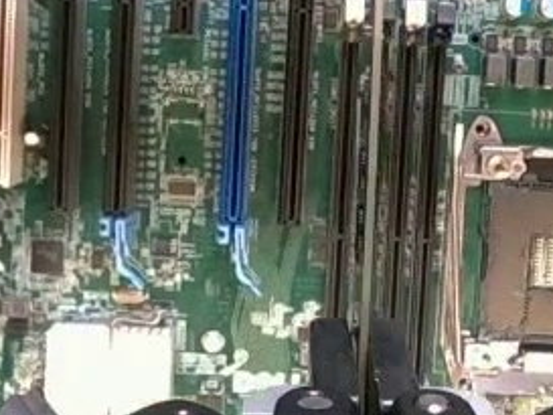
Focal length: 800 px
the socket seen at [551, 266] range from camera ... 11.4 inches.
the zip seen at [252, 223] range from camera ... No zip in view.
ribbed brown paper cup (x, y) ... No ribbed brown paper cup in view.
